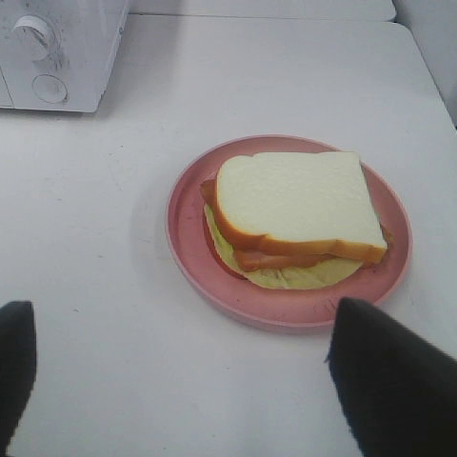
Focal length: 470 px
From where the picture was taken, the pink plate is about 38.5 cm away.
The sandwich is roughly 13.9 cm across.
